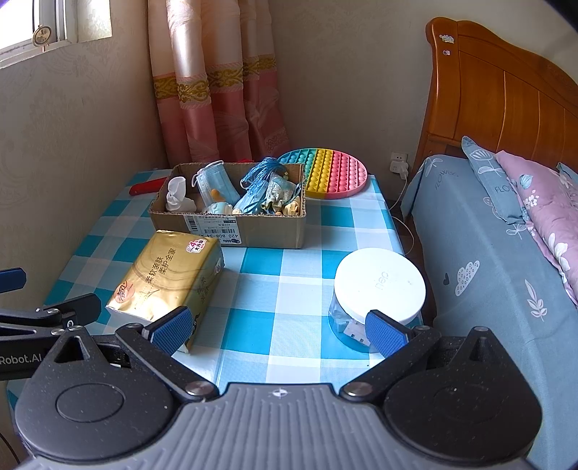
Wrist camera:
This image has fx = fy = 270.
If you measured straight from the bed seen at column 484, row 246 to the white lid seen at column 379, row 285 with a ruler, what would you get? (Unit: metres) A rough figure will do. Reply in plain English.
distance from the bed seen at column 484, row 246 to the white lid seen at column 379, row 285 is roughly 0.55 metres
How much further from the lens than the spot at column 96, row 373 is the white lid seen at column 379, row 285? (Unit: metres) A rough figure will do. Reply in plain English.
Along the optical axis, the white lid seen at column 379, row 285 is offset behind the spot at column 96, row 373 by 0.21 metres.
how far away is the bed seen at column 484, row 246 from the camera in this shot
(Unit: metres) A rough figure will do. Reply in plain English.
Along the camera's viewing axis, the bed seen at column 484, row 246 is 0.57 metres out.
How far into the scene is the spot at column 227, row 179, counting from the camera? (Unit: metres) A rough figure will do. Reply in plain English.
In camera coordinates, the spot at column 227, row 179 has a depth of 0.42 metres.
